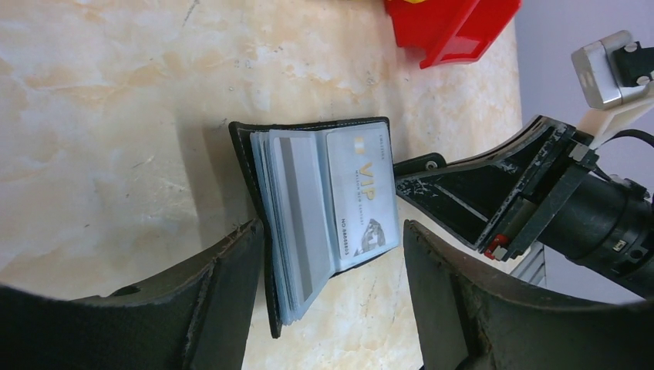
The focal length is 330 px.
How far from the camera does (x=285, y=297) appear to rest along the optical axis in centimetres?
15.8

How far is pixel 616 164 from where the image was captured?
57.4 cm

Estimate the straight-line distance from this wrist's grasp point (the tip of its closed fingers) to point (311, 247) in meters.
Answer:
0.032

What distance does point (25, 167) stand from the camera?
4.66 inches

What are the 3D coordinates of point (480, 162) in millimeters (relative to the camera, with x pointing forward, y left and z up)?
(234, -104, 16)

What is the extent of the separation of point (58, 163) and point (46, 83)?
0.030m

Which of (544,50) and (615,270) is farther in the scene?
(544,50)

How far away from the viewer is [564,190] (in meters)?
0.199

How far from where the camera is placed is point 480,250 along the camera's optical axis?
23.7cm

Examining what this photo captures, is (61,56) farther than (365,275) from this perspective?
No

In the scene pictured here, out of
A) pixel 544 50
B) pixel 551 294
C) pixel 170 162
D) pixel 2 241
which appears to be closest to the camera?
pixel 551 294

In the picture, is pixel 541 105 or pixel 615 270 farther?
pixel 541 105

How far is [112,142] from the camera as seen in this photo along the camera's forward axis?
0.138 m

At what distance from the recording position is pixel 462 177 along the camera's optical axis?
0.241 m

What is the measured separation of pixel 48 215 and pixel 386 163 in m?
0.194

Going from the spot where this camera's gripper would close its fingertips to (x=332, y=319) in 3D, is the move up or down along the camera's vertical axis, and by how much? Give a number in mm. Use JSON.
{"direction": "down", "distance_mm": 74}

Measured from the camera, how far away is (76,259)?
0.421 feet

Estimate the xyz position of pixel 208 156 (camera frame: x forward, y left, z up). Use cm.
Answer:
(16.9, 6.3, 1.5)

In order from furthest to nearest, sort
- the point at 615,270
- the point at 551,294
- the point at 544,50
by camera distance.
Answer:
the point at 544,50 → the point at 615,270 → the point at 551,294

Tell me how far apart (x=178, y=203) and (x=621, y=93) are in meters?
0.253

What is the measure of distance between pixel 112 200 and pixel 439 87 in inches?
12.73

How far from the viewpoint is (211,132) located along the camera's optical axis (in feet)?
0.557

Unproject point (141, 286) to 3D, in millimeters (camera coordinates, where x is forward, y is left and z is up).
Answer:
(77, 44, -24)

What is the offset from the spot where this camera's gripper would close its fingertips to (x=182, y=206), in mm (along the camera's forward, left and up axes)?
(9, 72, 9)

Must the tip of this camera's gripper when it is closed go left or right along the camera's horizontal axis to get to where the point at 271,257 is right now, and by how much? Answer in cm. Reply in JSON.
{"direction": "left", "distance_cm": 2.9}

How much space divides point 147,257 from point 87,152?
0.050 metres

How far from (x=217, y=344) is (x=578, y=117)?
2.351ft
